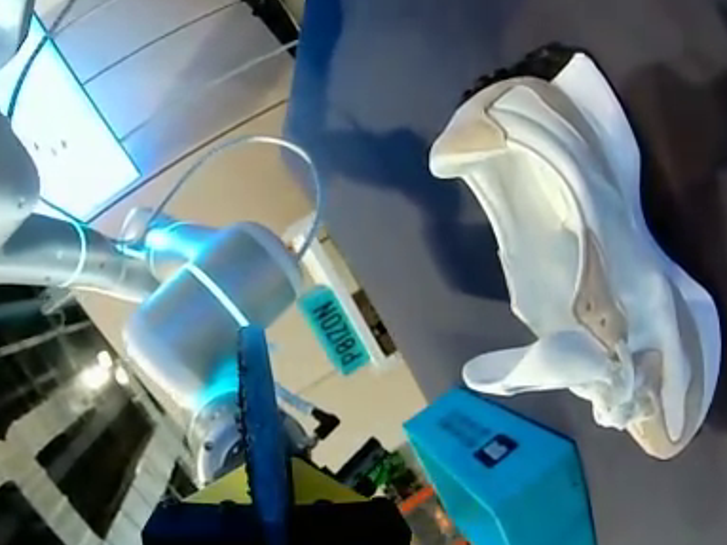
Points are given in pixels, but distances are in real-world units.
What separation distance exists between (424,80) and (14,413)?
6.233m

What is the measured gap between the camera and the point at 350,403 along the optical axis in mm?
2515

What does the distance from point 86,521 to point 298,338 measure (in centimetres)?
523.2

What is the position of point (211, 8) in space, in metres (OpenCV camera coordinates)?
(-0.830, -1.676, 1.978)

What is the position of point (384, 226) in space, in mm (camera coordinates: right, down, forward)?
(36, -77, 679)

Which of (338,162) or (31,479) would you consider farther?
(31,479)

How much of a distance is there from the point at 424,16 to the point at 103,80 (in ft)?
7.588

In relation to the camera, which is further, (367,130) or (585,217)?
(367,130)

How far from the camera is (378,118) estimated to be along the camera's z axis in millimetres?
477

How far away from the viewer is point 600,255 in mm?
174

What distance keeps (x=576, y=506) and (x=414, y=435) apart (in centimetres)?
32.9

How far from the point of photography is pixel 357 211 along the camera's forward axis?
75.3 centimetres

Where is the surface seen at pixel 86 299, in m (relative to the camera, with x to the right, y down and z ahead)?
(-1.497, 0.123, 1.810)

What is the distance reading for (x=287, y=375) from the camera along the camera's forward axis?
2.341m

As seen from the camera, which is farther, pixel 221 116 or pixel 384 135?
pixel 221 116

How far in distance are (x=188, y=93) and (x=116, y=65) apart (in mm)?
507

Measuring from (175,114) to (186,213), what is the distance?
568mm

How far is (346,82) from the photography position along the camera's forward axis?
48.3 cm

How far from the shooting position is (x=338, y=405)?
2.488 meters

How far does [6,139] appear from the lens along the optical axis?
0.260 metres

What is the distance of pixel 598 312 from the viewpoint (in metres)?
0.176

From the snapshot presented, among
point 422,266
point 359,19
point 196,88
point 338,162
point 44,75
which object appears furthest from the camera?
point 196,88

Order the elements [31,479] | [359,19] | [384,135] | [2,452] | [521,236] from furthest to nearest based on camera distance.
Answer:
[31,479], [2,452], [384,135], [359,19], [521,236]
